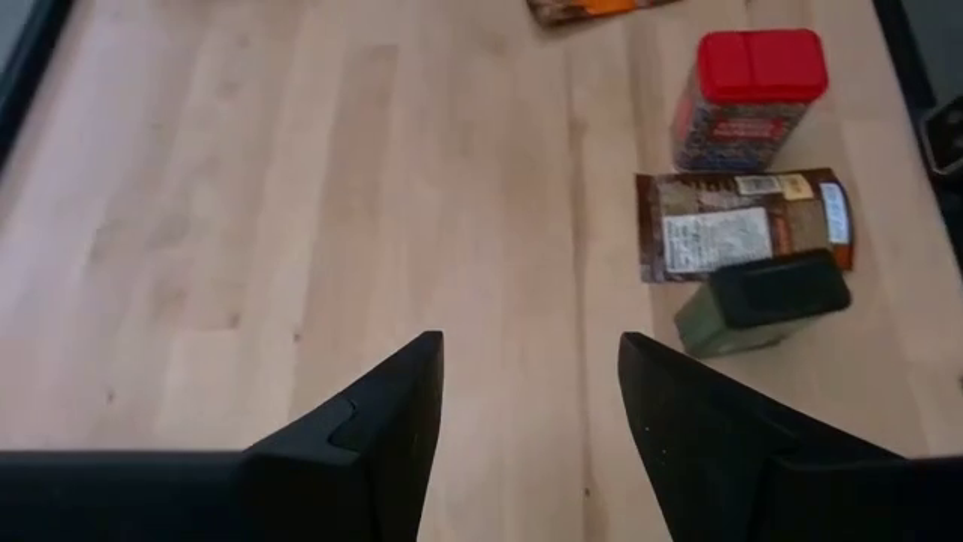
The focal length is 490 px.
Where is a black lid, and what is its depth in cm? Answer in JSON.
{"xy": [784, 288], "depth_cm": 22.1}
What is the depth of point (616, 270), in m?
0.320
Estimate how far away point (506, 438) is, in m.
0.292
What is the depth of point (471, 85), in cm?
38.7
